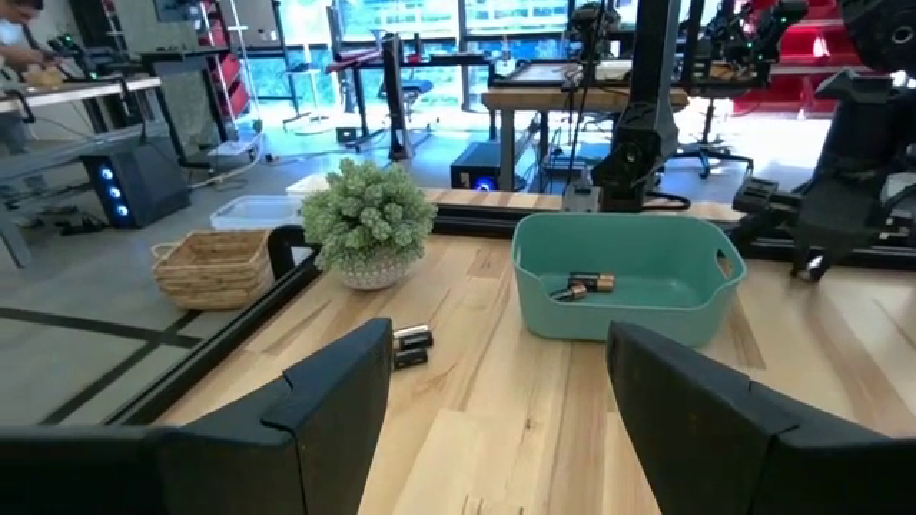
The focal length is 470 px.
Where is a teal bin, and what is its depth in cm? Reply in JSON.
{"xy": [673, 259], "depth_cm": 51.3}
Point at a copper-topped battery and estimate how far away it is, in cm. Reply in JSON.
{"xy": [596, 281], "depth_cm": 51.7}
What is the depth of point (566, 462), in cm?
32.7
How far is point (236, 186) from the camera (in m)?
3.560
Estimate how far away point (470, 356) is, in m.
0.435
